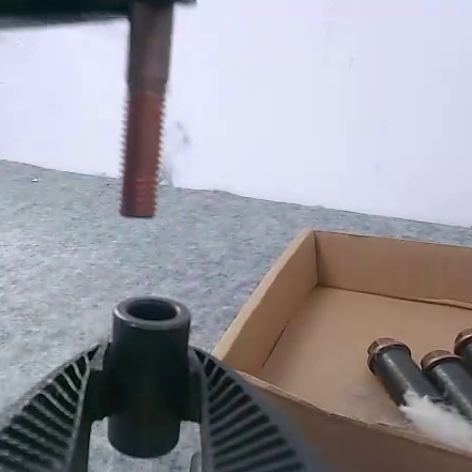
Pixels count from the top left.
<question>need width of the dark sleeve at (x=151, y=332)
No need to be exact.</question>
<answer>2 cm</answer>
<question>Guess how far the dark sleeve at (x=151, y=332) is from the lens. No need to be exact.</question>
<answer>11 cm</answer>
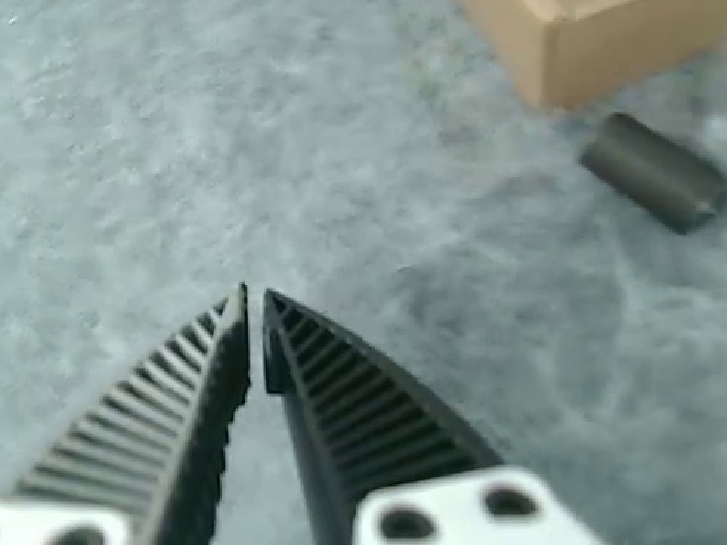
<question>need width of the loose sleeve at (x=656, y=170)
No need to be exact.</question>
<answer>2 cm</answer>
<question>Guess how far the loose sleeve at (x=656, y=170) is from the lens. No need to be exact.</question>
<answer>16 cm</answer>
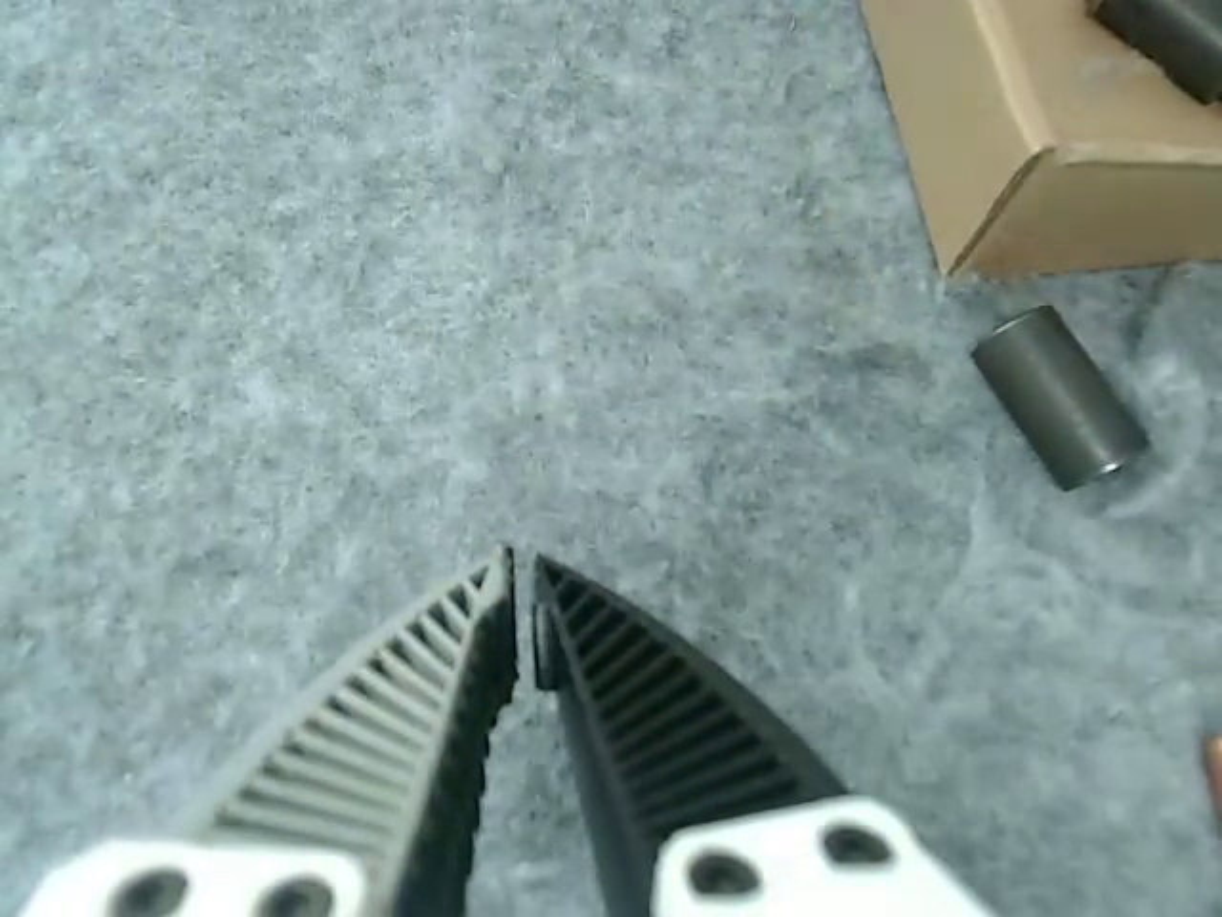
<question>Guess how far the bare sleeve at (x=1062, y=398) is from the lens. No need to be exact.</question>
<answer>16 cm</answer>
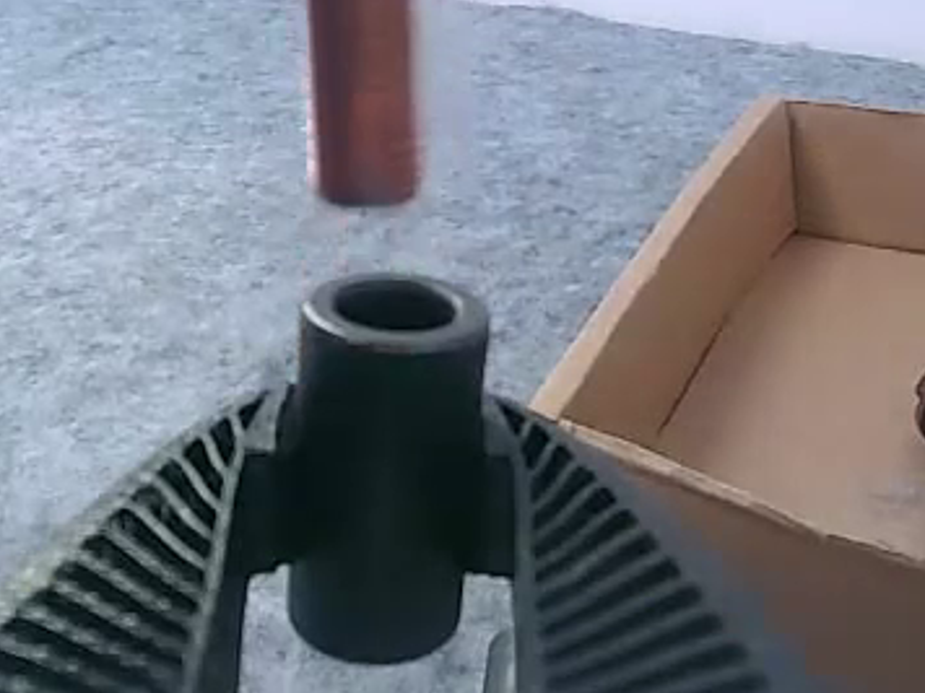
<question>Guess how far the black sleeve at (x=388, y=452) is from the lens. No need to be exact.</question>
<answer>11 cm</answer>
